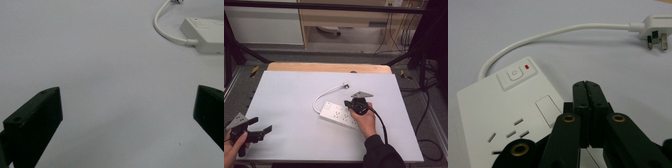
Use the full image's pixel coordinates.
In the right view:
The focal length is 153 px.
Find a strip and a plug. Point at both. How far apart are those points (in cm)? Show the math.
Strip: pixel (507, 115), depth ≈ 13.0 cm
Plug: pixel (657, 28), depth ≈ 17.3 cm
Gap in the image plane ≈ 17.8 cm
Depth gap = 17.3 - 13.0 = 4.3 cm
Distance = √(gap in the image plane² + depth gap²) = √(17.8² + 4.3²) = 18.3 cm
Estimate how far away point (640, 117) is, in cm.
14.1
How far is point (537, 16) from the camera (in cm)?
27.1
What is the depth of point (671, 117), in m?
0.138
